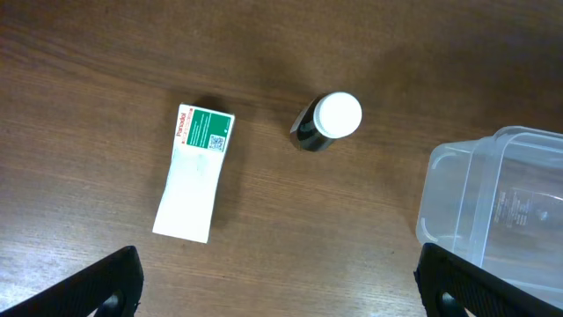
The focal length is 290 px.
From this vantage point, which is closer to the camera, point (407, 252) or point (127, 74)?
point (127, 74)

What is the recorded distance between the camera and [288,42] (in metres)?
0.298

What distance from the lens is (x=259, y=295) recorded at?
29.9 cm

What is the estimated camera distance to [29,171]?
275mm

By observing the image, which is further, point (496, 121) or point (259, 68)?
point (496, 121)

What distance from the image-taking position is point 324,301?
306mm

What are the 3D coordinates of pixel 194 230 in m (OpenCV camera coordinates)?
(-0.079, 0.064, 0.256)

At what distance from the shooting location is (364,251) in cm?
30.9

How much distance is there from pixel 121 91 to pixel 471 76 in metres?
0.376

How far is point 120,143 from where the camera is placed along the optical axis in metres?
0.283

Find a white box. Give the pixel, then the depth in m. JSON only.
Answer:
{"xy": [194, 176], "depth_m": 0.256}

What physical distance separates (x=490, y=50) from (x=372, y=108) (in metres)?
0.155

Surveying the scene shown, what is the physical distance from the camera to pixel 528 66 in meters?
0.325

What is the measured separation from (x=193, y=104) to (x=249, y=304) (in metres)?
0.215

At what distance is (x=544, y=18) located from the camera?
1.070 ft

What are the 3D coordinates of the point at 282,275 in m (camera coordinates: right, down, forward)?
(-0.001, 0.122, 0.301)

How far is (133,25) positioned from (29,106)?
127mm
